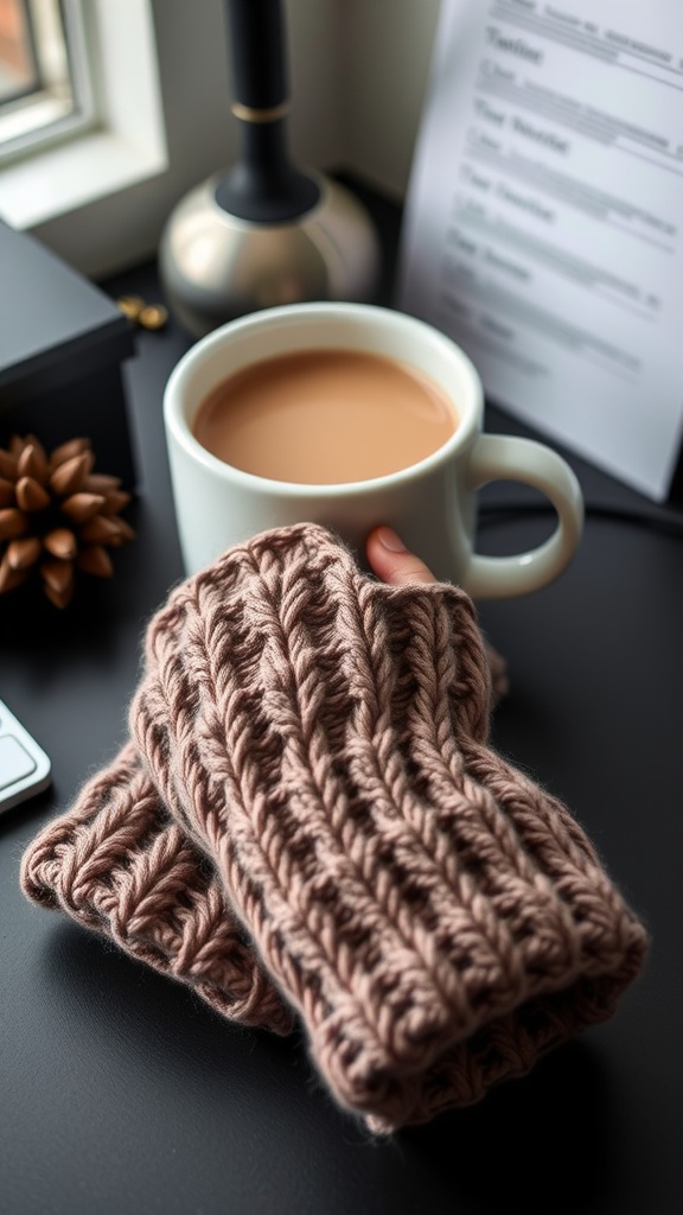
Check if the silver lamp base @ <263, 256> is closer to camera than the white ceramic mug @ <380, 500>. Nope
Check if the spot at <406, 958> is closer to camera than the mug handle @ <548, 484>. Yep
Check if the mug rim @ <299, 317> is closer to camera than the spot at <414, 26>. Yep
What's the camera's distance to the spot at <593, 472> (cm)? 65.4 centimeters
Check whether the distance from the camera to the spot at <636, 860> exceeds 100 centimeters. Nope
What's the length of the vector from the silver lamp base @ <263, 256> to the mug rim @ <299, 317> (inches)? 3.3 inches
